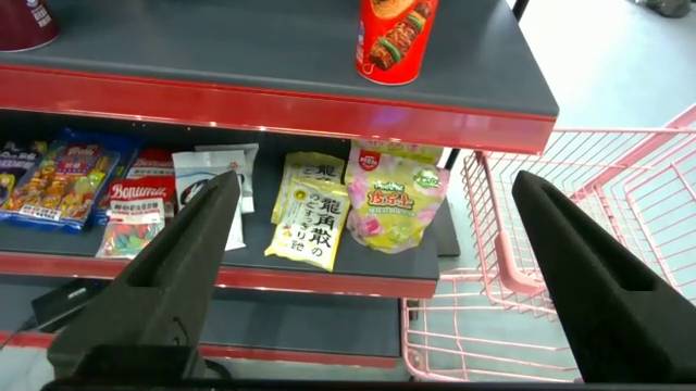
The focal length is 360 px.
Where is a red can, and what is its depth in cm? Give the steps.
Location: (395, 20)
Edge pixels: (359, 37), (426, 43)
Size in pixels = √((426 - 359)² + (43 - 37)²) = 67 px
Physical size ≈ 5.9 cm
Distance = focal length × physical size / size in pixels = 360 × 5.9 / 67 = 31.7 cm
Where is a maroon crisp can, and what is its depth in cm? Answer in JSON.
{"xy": [27, 22], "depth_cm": 32.2}
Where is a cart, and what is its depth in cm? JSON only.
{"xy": [462, 341], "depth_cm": 111.2}
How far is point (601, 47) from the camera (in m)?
2.387
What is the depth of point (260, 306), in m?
1.017
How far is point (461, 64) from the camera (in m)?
0.370
